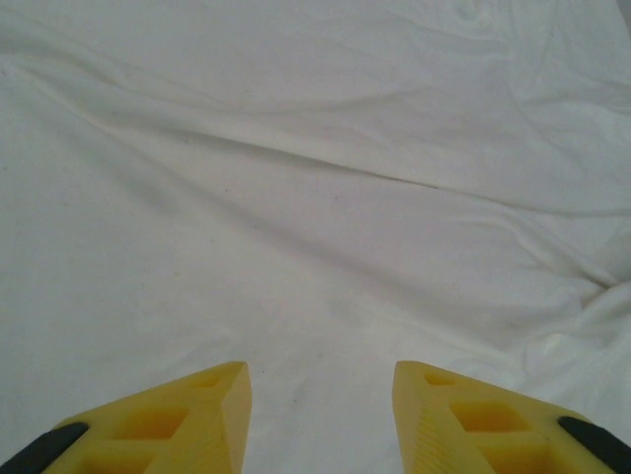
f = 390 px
Which one is closer up, the fabric at (315, 197) or point (595, 272)?
Answer:
the fabric at (315, 197)
Need the farther of point (114, 150) and point (273, 64) from the camera.
Answer:
point (273, 64)
Which is farther away in this picture, point (253, 22) or point (427, 48)?
Answer:
point (427, 48)
Point (369, 247): more than 0.34 m from the lens or not?
Answer:
no
Give me the direct distance from point (114, 150) to the fabric at (315, 197). I need it in metres.
Answer:
0.11 m
Work out how far point (595, 272) is from point (369, 247). I need it in metres.
Answer:
0.21 m
